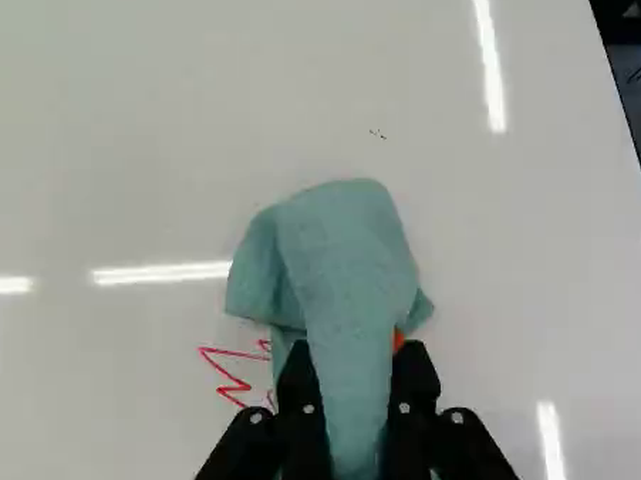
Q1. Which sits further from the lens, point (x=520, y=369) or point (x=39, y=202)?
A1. point (x=39, y=202)

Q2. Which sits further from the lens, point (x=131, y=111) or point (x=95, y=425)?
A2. point (x=131, y=111)

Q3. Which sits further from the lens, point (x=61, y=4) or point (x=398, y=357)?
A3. point (x=61, y=4)

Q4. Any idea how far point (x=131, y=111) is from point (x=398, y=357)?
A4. approx. 243 mm

